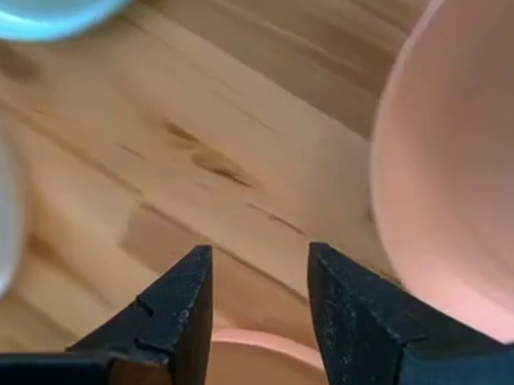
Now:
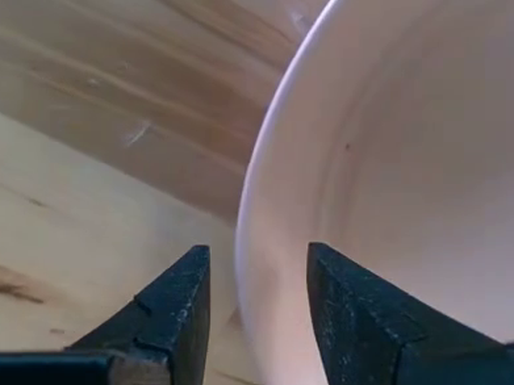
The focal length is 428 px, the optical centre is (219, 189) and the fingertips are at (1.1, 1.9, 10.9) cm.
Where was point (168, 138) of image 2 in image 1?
[337, 81]
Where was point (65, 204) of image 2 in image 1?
[271, 122]
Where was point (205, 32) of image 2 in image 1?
[373, 16]
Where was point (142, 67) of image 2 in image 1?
[330, 38]
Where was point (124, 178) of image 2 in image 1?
[308, 106]
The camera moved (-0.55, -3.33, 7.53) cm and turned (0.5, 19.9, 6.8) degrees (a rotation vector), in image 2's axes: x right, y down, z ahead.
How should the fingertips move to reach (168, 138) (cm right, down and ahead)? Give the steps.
In image 1: (337, 81)
Lens distortion: small
Without the rotation = (337, 81) rotated by (-0.5, -19.9, -6.8) degrees = (173, 84)
Parallax in y = 84 - 138 = -54 px
Pixels from centre = 84 - 189 = -105 px
Depth = (focal length * move down - pixels from centre * move ahead) / parallax = (428 * (-3.33) - (-105) * 7.53) / (-54) = (-1425.24 - (-790.65)) / (-54) = -634.59 / (-54) = 11.8 cm
Right of the camera = (x - centre x) * depth / focal length = (168 - 219) * 11.8 / 428 = -1.4 cm
Down from the camera = (y - centre y) * depth / focal length = (138 - 189) * 11.8 / 428 = -1.4 cm
From the fingertips = (right, down, depth) - fingertips = (-1.4, -1.4, 11.8) - (1.1, 1.9, 10.9) = (-2.5, -3.3, 0.9) cm
Would closing now pinch that exact spot? no
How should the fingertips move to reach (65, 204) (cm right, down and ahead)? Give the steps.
In image 1: (271, 122)
Lens distortion: small
Without the rotation = (271, 122) rotated by (-0.5, -19.9, -6.8) degrees = (112, 128)
Parallax in y = 128 - 204 = -76 px
Pixels from centre = 128 - 189 = -61 px
Depth = (focal length * move down - pixels from centre * move ahead) / parallax = (428 * (-3.33) - (-61) * 7.53) / (-76) = (-1425.24 - (-459.33)) / (-76) = -965.91 / (-76) = 12.7 cm
Right of the camera = (x - centre x) * depth / focal length = (65 - 219) * 12.7 / 428 = -4.6 cm
Down from the camera = (y - centre y) * depth / focal length = (204 - 189) * 12.7 / 428 = 0.4 cm
From the fingertips = (right, down, depth) - fingertips = (-4.6, 0.4, 12.7) - (1.1, 1.9, 10.9) = (-5.7, -1.5, 1.8) cm
Would closing now pinch that exact spot? no
